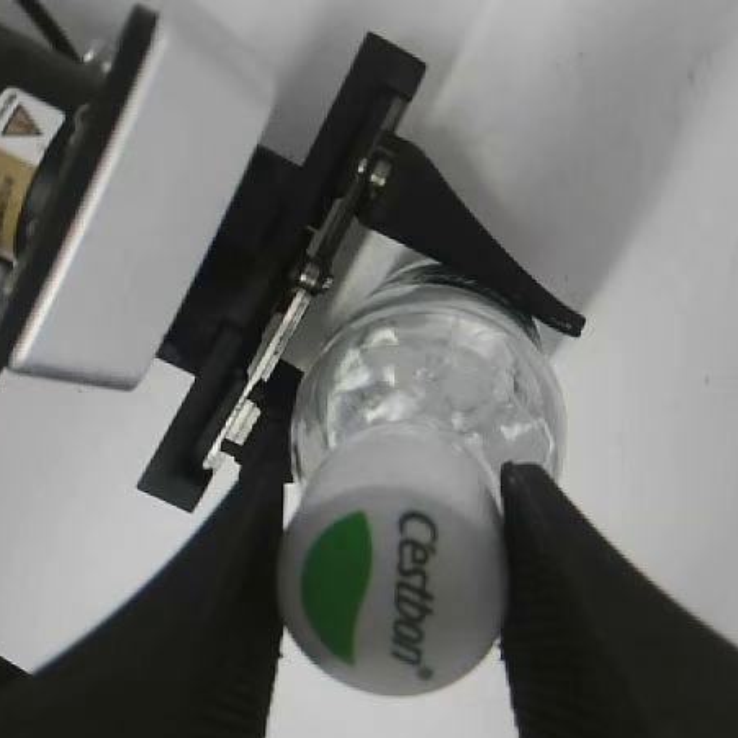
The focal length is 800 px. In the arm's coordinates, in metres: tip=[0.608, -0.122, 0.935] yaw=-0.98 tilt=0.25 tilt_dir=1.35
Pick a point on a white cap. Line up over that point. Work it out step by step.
White cap: at (393, 576)
Spot straight below the gripper: (395, 530)
Error right in the picture ≈ 0.002 m
Error up in the picture ≈ 0.001 m
Picture right, in the arm's axes = (cos(yaw), sin(yaw)) = (cos(-0.98), sin(-0.98)) = (0.557, -0.830)
Picture up, in the arm's axes = (-sin(yaw), cos(yaw)) = (0.830, 0.557)
Move = error right × picture right + error up × picture up = 0.002 × (0.557, -0.830) + 0.001 × (0.830, 0.557) = (0.002, -0.001) m
New position = tip + move = (0.608, -0.122) + (0.002, -0.001) = (0.610, -0.123) m
Length of the move = √(0.002² + (-0.001)²) = 0.002 m
Already lined up (within 0.02 m)? 0.002 < 0.02, so yes
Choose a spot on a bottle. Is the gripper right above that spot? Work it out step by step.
Bottle: at (434, 388)
Spot straight below the gripper: (395, 530)
Error right in the picture ≈ 0.001 m
Error up in the picture ≈ 0.010 m
Picture right, in the arm's axes = (cos(yaw), sin(yaw)) = (cos(-0.98), sin(-0.98)) = (0.557, -0.830)
Picture up, in the arm's axes = (-sin(yaw), cos(yaw)) = (0.830, 0.557)
Move = error right × picture right + error up × picture up = 0.001 × (0.557, -0.830) + 0.010 × (0.830, 0.557) = (0.009, 0.005) m
New position = tip + move = (0.608, -0.122) + (0.009, 0.005) = (0.617, -0.117) m
Length of the move = √(0.009² + 0.005²) = 0.010 m
Lined up (within 0.02 m)? 0.010 < 0.02, so yes
